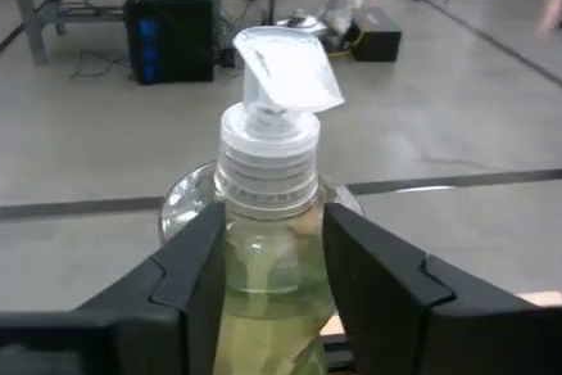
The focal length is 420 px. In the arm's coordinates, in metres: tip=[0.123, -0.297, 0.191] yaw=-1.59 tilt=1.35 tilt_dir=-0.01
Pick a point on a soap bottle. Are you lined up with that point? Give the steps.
Soap bottle: pixel (270, 245)
Where the gripper would land if lowered straight down: (284, 224)
Error right in the picture ≈ -0.004 m
Error up in the picture ≈ -0.005 m
Picture right, in the arm's axes = (cos(yaw), sin(yaw)) = (cos(-1.59), sin(-1.59)) = (-0.019, -1.000)
Picture up, in the arm's axes = (-sin(yaw), cos(yaw)) = (1.000, -0.019)
Move = error right × picture right + error up × picture up = -0.004 × (-0.019, -1.000) + (-0.005) × (1.000, -0.019) = (-0.005, 0.004) m
Target = tip + move = (0.123, -0.297) + (-0.005, 0.004) = (0.118, -0.293) m
Length of the move = √((-0.005)² + 0.004²) = 0.006 m
Lined up (within 0.02 m)? 0.006 < 0.02, so yes
